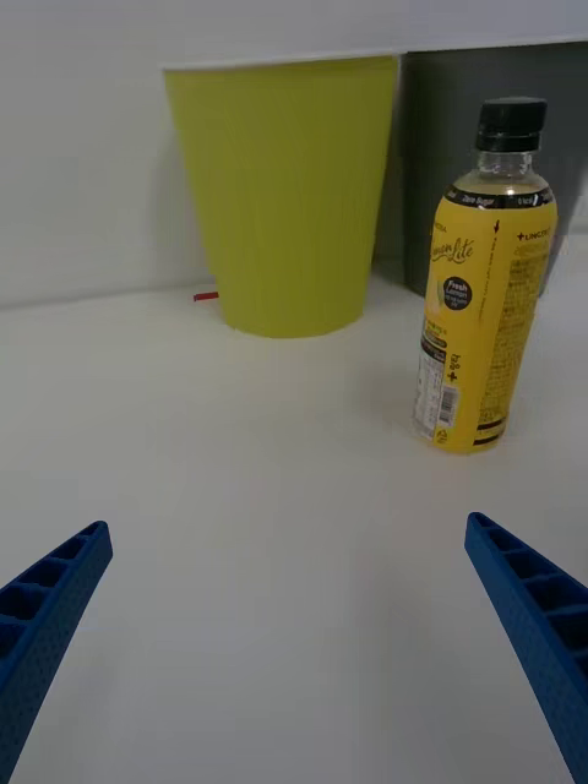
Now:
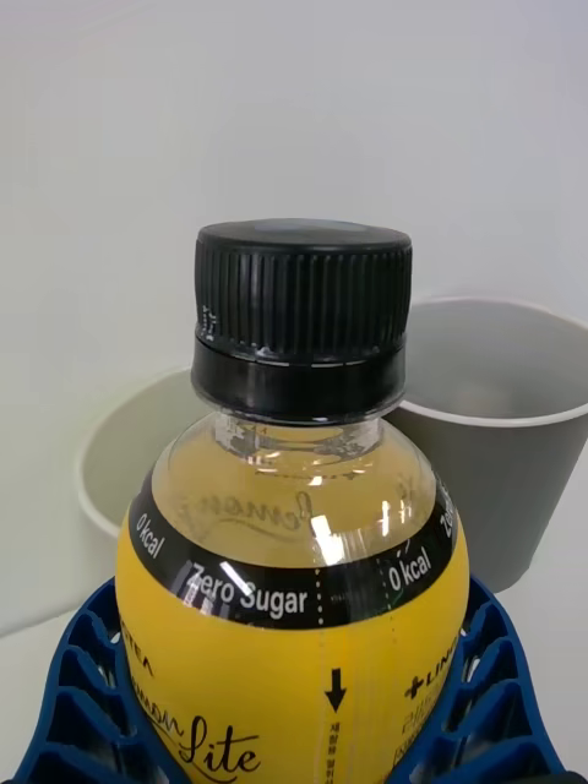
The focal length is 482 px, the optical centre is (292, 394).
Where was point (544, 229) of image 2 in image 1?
out of view
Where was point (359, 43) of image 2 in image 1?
out of view
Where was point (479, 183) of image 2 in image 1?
out of view
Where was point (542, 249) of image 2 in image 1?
out of view
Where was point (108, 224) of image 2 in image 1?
out of view
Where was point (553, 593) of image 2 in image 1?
[559, 311]
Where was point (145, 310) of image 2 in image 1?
out of view
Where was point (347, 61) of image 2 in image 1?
out of view
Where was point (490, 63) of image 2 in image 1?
out of view
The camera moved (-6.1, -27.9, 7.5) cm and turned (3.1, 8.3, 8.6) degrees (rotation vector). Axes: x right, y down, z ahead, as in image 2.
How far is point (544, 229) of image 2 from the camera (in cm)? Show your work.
Match in image 1: out of view, so can't triangulate
Depth by eye ≈ 48.8 cm
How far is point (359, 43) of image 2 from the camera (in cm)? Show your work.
Match in image 1: out of view, so can't triangulate
Depth by eye ≈ 35.7 cm
